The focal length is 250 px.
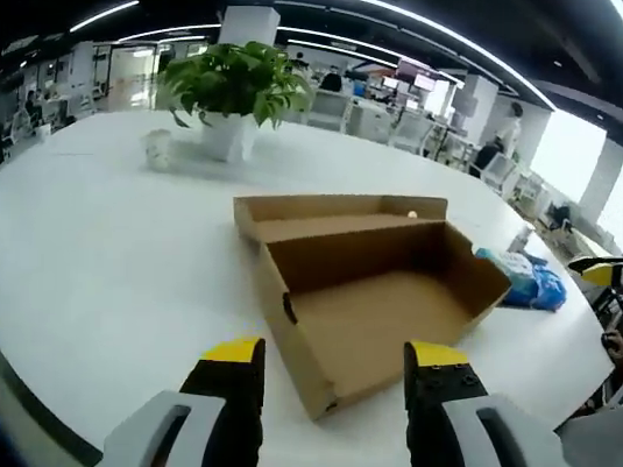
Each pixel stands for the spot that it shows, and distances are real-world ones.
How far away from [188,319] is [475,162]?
351.6 centimetres

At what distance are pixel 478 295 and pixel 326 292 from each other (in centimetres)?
22.7

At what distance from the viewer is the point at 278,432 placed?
161mm

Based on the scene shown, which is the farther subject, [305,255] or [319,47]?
[319,47]

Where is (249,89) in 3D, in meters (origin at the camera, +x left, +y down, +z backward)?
(0.133, -0.300, -0.441)

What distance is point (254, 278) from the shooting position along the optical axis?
0.988 feet

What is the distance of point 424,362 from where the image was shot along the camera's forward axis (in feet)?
0.26

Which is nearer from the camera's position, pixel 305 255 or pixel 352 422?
pixel 352 422

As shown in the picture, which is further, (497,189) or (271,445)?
(497,189)

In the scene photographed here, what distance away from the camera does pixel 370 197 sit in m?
0.46

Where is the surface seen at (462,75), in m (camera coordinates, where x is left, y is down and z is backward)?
(-3.890, -4.244, -4.606)

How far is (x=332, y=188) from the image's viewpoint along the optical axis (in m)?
0.56

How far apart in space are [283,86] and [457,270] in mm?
535

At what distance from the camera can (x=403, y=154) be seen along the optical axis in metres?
1.02

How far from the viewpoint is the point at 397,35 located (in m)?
4.16

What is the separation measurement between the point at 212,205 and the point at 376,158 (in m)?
0.63

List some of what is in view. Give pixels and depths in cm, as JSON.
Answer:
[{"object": "open shoe box", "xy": [365, 289], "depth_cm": 31.8}]

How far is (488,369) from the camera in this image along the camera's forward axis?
230 mm
